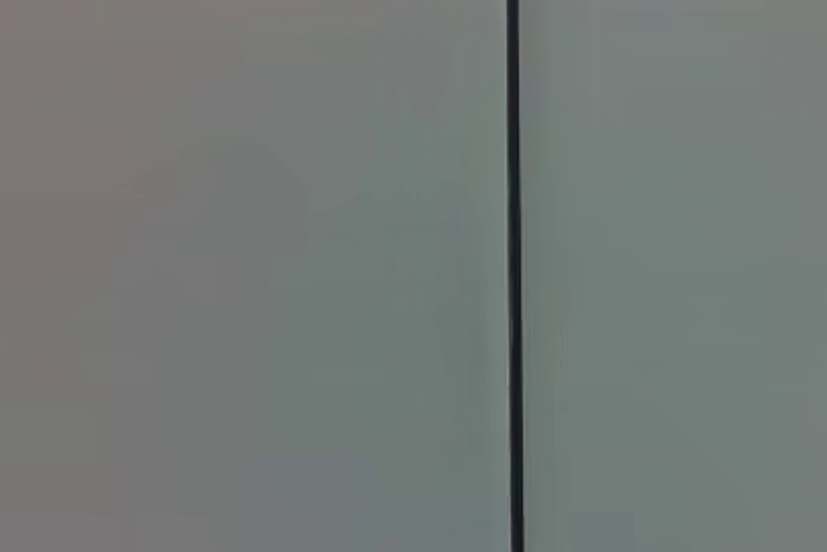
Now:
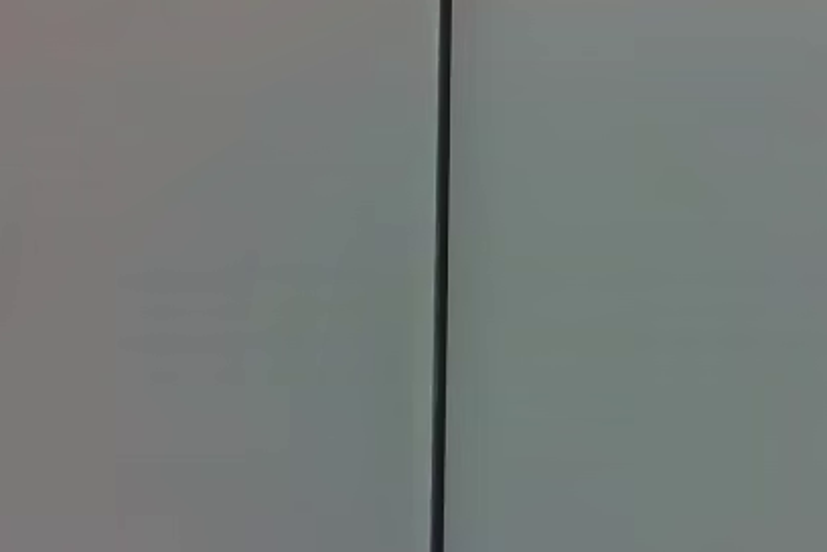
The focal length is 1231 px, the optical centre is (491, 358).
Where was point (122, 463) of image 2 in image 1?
[213, 404]
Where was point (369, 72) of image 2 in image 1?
[441, 18]
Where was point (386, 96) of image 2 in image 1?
[457, 42]
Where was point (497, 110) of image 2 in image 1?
[567, 53]
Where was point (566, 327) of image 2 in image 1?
[638, 265]
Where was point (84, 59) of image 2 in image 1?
[164, 14]
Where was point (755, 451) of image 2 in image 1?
out of view
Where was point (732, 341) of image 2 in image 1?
[803, 275]
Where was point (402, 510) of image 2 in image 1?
[482, 445]
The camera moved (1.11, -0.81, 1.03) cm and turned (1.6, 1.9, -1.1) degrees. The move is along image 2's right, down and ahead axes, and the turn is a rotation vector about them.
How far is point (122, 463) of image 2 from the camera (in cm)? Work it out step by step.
Same point in image 1: (213, 404)
Lens distortion: small
Corrected for the turn = (213, 404) rotated by (-1.6, -1.9, 1.1) degrees = (168, 433)
Disparity in x = 168 - 122 = 46 px
Pixels from centre = 168 - 491 = -323 px
Depth = (focal length × move right - pixels from centre × move ahead) / disparity = (1231 × 1.11 - (-323) × 1.03) / 46 = (1366.41 - (-332.69)) / 46 = 1699.1 / 46 = 36.9 cm
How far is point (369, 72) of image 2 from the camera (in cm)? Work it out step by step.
Same point in image 1: (441, 18)
Lens distortion: small
Corrected for the turn = (441, 18) rotated by (-1.6, -1.9, 1.1) degrees = (407, 53)
Disparity in x = 407 - 369 = 38 px
Pixels from centre = 407 - 491 = -84 px
Depth = (focal length × move right - pixels from centre × move ahead) / disparity = (1231 × 1.11 - (-84) × 1.03) / 38 = (1366.41 - (-86.52)) / 38 = 1452.93 / 38 = 38.2 cm
